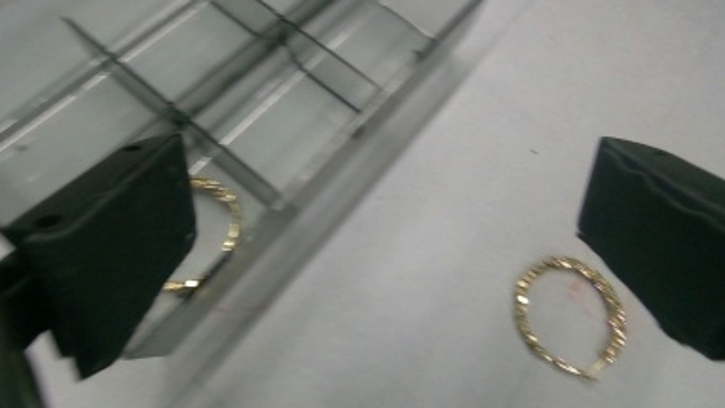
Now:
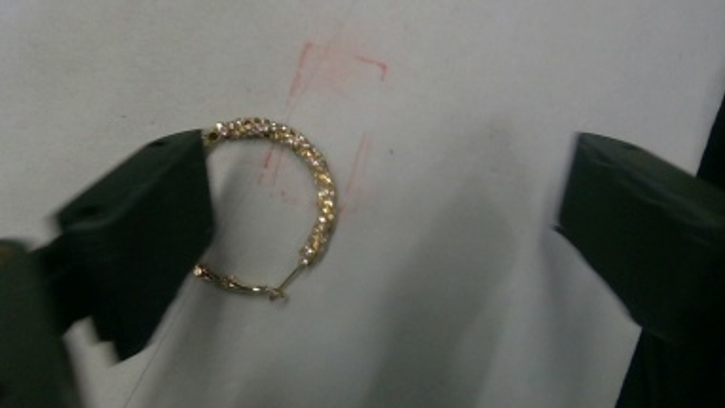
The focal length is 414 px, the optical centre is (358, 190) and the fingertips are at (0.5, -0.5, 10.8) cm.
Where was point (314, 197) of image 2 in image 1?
[606, 317]
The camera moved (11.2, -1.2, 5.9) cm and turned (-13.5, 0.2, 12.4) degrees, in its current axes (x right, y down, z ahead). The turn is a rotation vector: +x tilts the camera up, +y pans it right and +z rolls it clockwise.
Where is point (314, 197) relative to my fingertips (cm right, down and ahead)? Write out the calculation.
In image 1: (606, 317)
Lens distortion: small
With the camera's turn undone = (606, 317) rotated by (13.5, -0.2, -12.4) degrees = (608, 163)
Parallax in x = 608 - 314 = 294 px
Pixels from centre = 608 - 358 = 250 px
Depth = (focal length * move right - pixels from centre * move ahead) / parallax = (414 * 11.2 - 250 * 5.9) / 294 = (4636.8 - 1475) / 294 = 3161.8 / 294 = 10.8 cm
Right of the camera = (x - centre x) * depth / focal length = (314 - 358) * 10.8 / 414 = -1.1 cm
Down from the camera = (y - centre y) * depth / focal length = (197 - 190) * 10.8 / 414 = 0.2 cm
Offset = (right, down, depth) - fingertips = (-1.1, 0.2, 10.8) - (0.5, -0.5, 10.8) = (-1.6, 0.7, 0.0) cm
Would the fingertips close on that exact spot? yes
